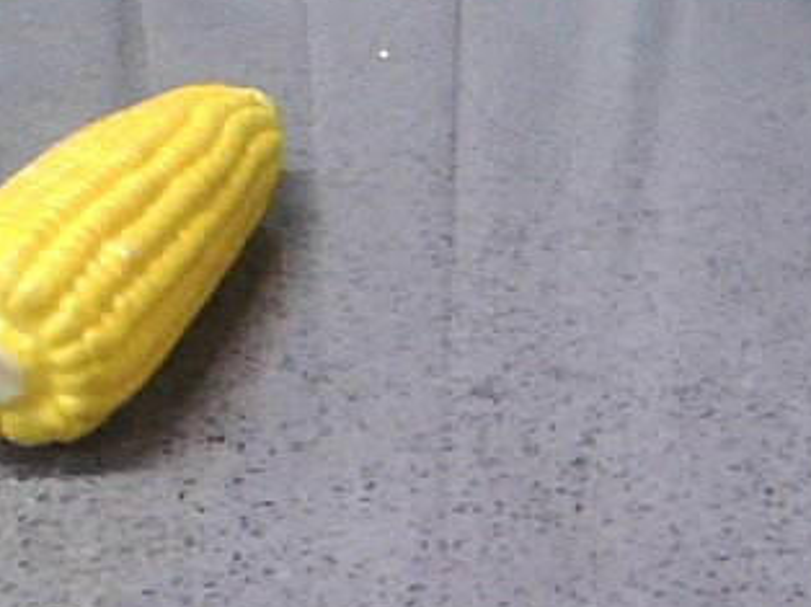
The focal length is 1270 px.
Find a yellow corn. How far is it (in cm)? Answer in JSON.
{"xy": [52, 295], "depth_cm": 25.5}
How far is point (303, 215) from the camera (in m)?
0.395
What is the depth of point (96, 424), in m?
0.270
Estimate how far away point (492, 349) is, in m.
0.327
